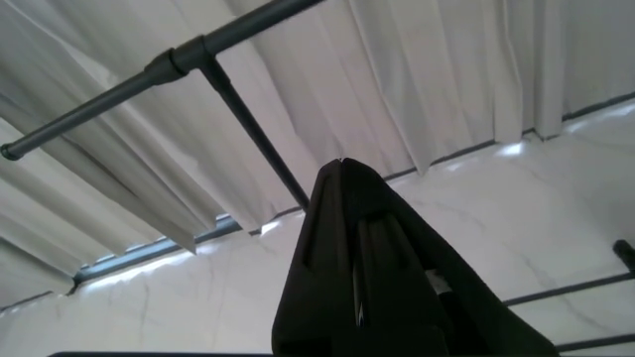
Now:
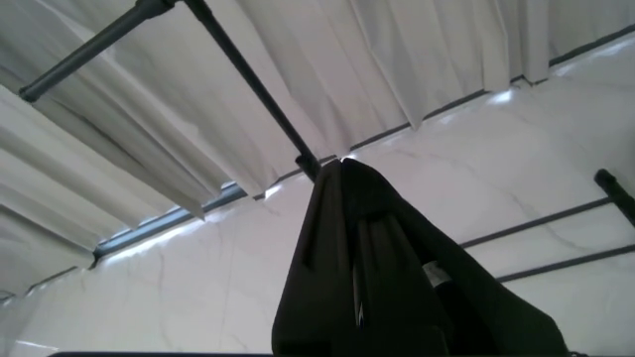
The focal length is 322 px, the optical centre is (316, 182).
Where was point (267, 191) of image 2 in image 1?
[263, 227]
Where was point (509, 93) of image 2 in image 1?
[520, 146]
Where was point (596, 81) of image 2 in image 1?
[610, 142]
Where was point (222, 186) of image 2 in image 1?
[217, 218]
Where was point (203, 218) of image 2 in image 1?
[194, 250]
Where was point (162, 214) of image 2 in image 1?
[150, 242]
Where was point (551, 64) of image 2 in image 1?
[564, 119]
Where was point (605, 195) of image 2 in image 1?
[627, 270]
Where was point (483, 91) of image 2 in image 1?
[493, 141]
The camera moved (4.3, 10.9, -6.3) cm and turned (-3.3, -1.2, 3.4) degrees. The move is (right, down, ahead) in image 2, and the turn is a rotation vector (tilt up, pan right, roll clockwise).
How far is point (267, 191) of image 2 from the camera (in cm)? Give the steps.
Match in image 1: (263, 227)
Lens distortion: small
Without the rotation = (263, 227) rotated by (3.3, 1.2, -3.4) degrees = (272, 211)
Shift in y = 211 − 191 = 20 px
Pixels from centre = 211 − 182 = 29 px
Depth = (focal length × move down − pixels from centre × move ahead) ÷ shift = (322 × 10.9 − 29 × (-6.3)) ÷ 20 = (3509.8 − (-182.7)) ÷ 20 = 3692.5 ÷ 20 = 184.6 cm
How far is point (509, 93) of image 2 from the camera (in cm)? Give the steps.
Match in image 1: (520, 146)
Lens distortion: small
Without the rotation = (520, 146) rotated by (3.3, 1.2, -3.4) degrees = (528, 114)
Shift in y = 114 − 93 = 21 px
Pixels from centre = 114 − 182 = -68 px
Depth = (focal length × move down − pixels from centre × move ahead) ÷ shift = (322 × 10.9 − (-68) × (-6.3)) ÷ 21 = (3509.8 − 428.4) ÷ 21 = 3081.4 ÷ 21 = 146.7 cm
